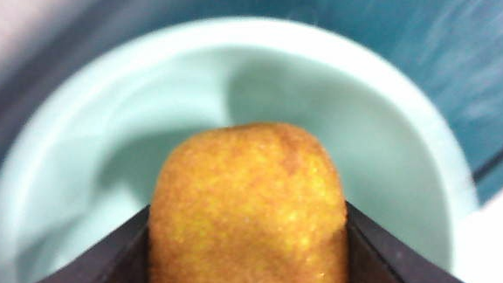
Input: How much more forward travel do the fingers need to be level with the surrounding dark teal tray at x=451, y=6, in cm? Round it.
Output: Approximately 6cm.
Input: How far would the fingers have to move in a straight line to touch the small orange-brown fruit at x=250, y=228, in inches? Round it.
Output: Approximately 1in.
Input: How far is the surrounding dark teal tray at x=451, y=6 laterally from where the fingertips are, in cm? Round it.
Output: 8cm right.
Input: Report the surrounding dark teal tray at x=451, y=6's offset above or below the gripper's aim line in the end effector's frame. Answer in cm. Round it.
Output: 6cm up.
